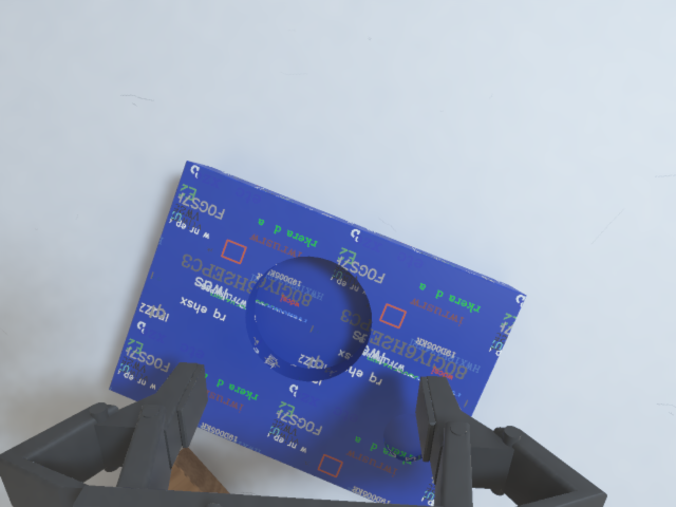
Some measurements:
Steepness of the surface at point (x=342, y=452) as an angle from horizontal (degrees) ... 0
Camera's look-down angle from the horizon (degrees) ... 83
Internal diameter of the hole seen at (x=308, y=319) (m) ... 0.05
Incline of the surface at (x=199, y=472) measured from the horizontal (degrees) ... 90
